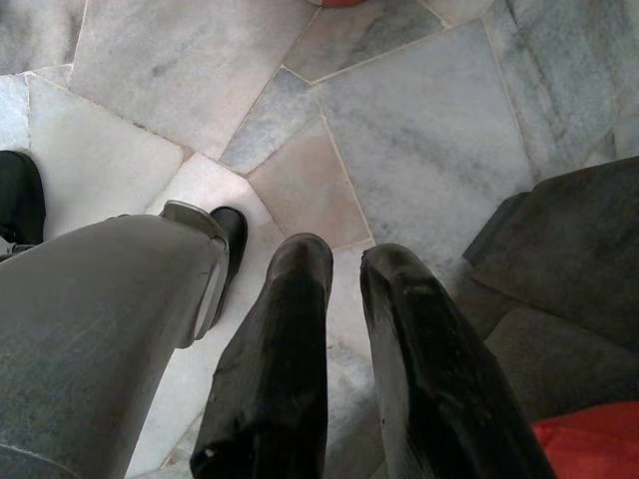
Q1. Need to know the nearer one: the point at x=270, y=43 or the point at x=17, y=414.
A1. the point at x=17, y=414

Q2. What is the depth value of the point at x=131, y=51?
A2. 0.577 m

Q3. is the point at x=267, y=92 further away than 0.4 m from cam
A3. yes

Q4. Check whether the distance from the camera to the point at x=101, y=100 exceeds 0.9 m.
A4. no

Q5. What's the distance to the point at x=499, y=214 from the camera position?
A5. 0.652 m

